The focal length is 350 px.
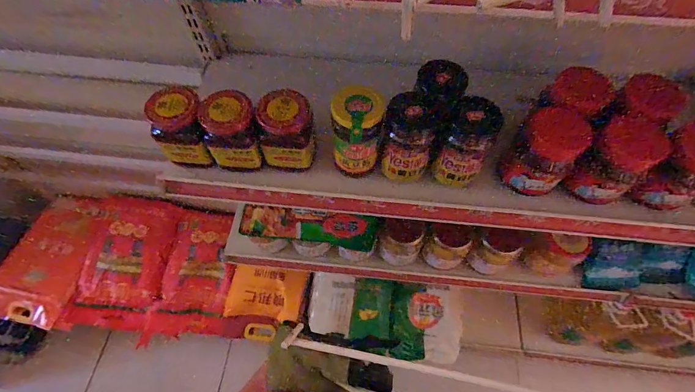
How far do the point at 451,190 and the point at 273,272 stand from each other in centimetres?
84.6

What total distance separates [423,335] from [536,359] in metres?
0.433

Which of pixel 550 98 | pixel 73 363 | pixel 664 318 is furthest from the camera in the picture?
pixel 73 363

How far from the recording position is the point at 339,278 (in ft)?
3.712

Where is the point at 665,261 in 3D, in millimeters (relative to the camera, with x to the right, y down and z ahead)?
(667, 136, 738)

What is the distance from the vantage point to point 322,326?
1.113m

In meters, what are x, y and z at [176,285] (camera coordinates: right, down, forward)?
(-0.593, 0.311, 1.223)

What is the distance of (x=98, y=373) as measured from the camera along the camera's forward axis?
138.9 cm

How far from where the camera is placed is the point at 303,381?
28.0 cm

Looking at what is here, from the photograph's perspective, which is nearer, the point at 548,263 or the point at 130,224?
the point at 548,263

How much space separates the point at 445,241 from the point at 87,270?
129.4 cm

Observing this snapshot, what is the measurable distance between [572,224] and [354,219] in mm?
356

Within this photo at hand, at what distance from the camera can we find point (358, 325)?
1.112 meters

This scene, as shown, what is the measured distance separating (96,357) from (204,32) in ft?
4.687

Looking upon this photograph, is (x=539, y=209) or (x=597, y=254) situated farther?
(x=597, y=254)

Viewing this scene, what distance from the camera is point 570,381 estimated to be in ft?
3.901

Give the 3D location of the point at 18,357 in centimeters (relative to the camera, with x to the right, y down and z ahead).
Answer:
(-134.4, 65.8, 143.8)

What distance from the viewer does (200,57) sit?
65.5 centimetres

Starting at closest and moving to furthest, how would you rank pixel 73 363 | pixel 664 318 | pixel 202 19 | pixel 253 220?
pixel 202 19 < pixel 253 220 < pixel 664 318 < pixel 73 363

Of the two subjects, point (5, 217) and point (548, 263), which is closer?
point (548, 263)

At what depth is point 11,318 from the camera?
51.54 inches

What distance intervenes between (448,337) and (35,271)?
5.142 ft

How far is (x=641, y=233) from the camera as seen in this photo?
50.5cm
